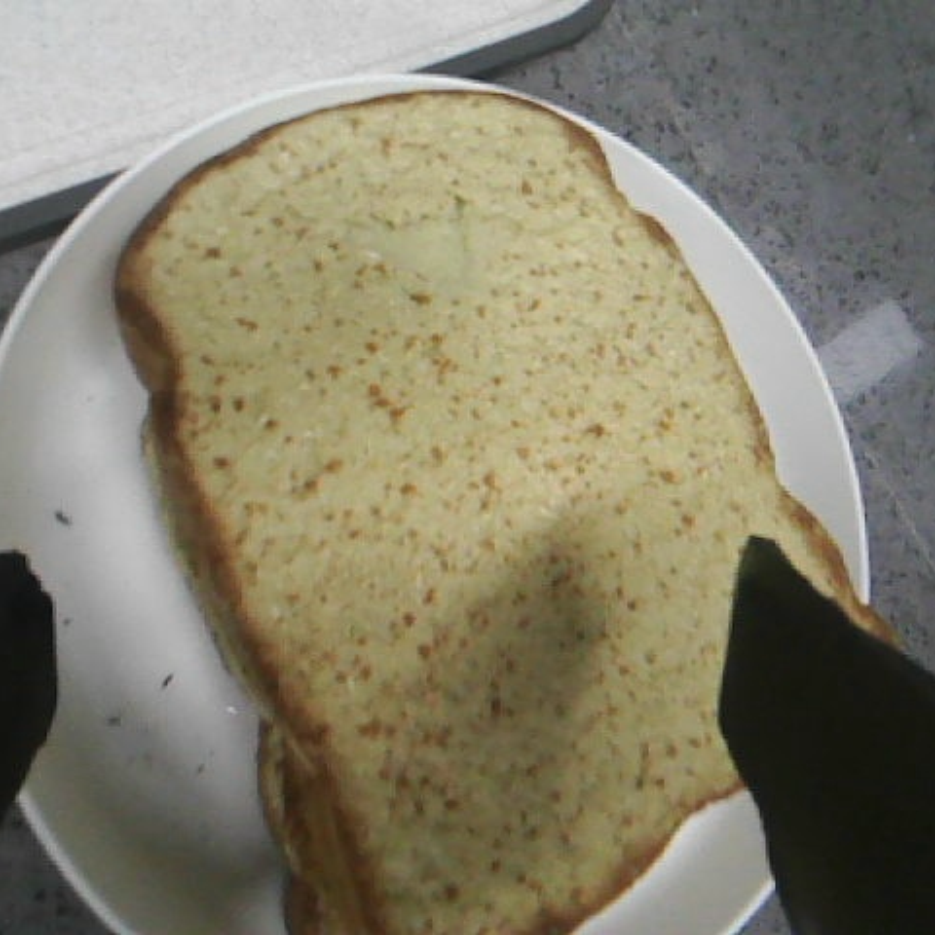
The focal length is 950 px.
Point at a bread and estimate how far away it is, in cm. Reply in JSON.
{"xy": [462, 456], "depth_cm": 15.8}
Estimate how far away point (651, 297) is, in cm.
18.2
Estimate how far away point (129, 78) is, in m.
0.192
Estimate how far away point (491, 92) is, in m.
0.181
